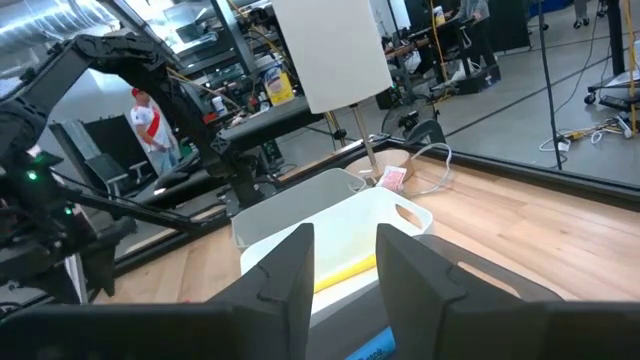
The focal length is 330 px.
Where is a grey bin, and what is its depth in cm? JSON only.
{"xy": [332, 186], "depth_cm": 53.4}
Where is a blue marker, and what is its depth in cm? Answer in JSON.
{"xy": [383, 339], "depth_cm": 24.3}
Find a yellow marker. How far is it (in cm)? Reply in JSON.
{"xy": [367, 264], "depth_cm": 34.4}
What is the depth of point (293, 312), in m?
0.06
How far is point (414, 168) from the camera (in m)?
0.63
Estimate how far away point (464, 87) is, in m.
4.01
